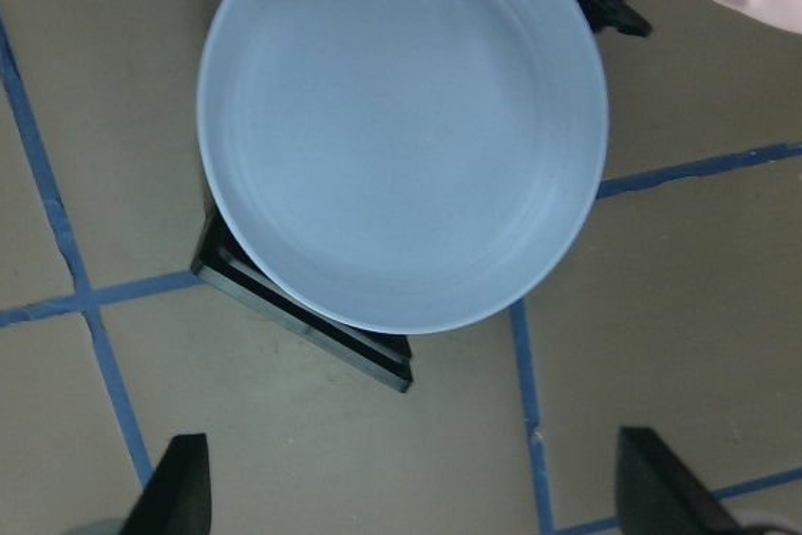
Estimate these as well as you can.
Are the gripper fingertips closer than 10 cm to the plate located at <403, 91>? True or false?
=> False.
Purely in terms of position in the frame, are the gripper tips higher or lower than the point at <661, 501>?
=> Higher.
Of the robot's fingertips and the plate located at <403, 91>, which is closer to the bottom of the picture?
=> The robot's fingertips.
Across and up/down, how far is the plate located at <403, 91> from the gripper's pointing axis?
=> Right 1.1 cm; up 9.7 cm.
